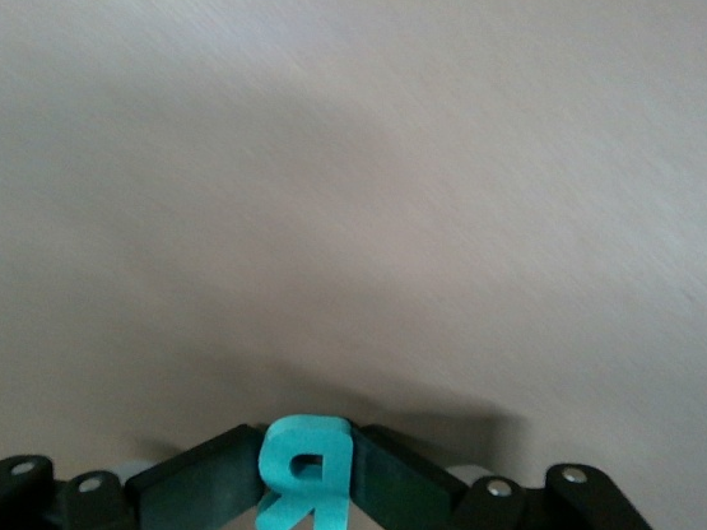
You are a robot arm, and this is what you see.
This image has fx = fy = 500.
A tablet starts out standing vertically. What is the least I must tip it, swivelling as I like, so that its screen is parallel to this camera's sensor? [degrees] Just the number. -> 78
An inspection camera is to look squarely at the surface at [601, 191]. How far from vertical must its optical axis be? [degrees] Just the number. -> 0
